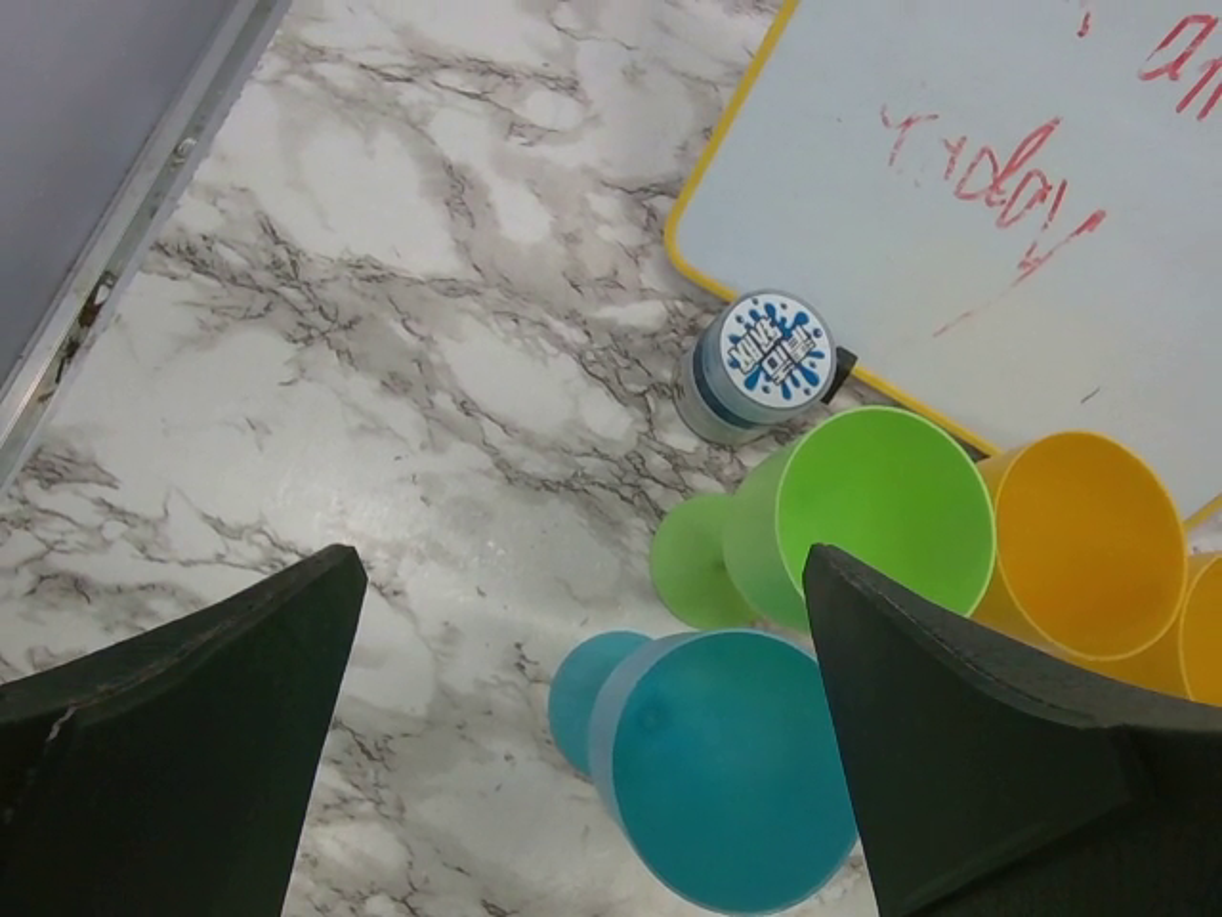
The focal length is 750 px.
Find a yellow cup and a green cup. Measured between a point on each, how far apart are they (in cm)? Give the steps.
Yellow cup: at (1089, 572), depth ≈ 31.1 cm
Green cup: at (875, 486), depth ≈ 30.5 cm
Difference in the image plane ≈ 9.9 cm
Depth difference = 31.1 − 30.5 = 0.6 cm
Straight-line distance = √(difference in the image plane² + depth difference²) = √(9.9² + 0.6²) = 9.9 cm
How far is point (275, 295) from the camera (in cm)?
38.7
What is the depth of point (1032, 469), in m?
0.304
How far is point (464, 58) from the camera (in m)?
0.439
